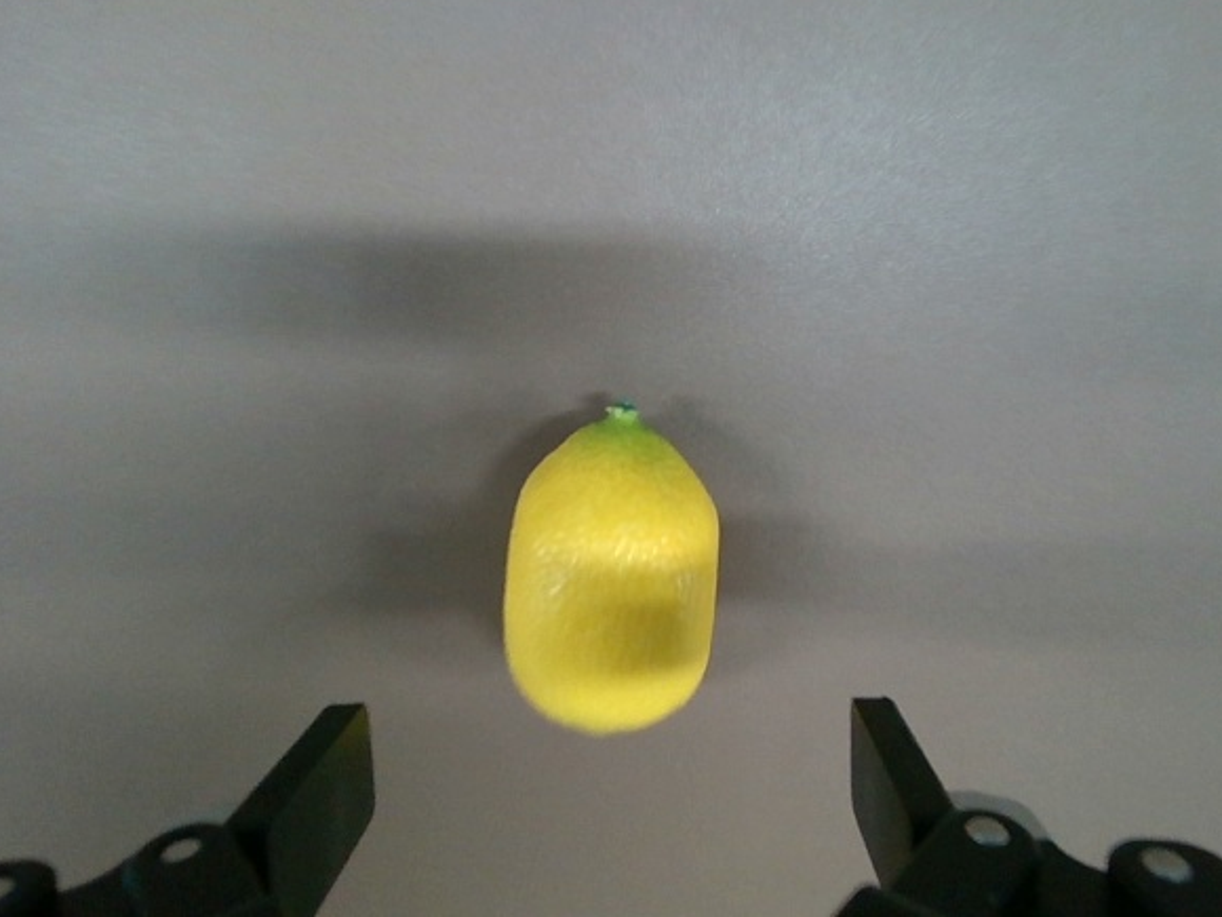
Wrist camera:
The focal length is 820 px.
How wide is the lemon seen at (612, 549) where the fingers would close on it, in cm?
5.5 centimetres.
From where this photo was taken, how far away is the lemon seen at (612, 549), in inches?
8.1 inches.
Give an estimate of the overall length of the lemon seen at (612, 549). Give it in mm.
93 millimetres.
